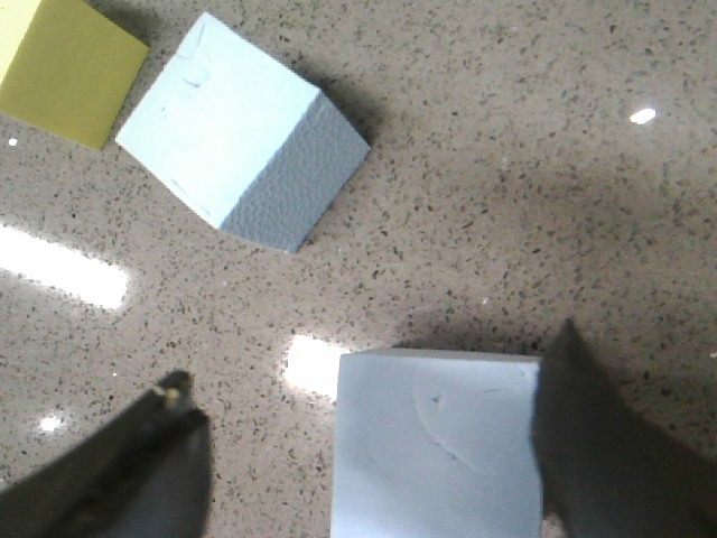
What's the depth of pixel (618, 18) in this frame?
21.5 cm
What's the camera depth reading for pixel (127, 113)?
28.6 cm
Give me the range from the camera to pixel (149, 400).
9.9 cm
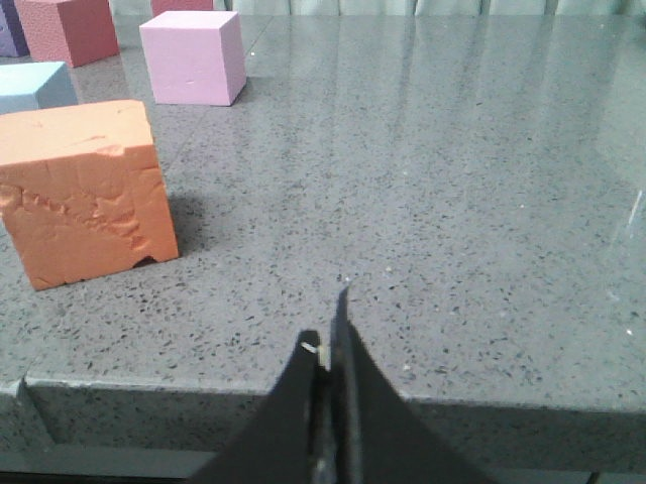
What's the depth of pixel (46, 260) in this frame?
21.3 cm
What's the camera depth reading for pixel (211, 170)?
31.2 cm
Give me the range from the camera to pixel (202, 420).
18.1 cm
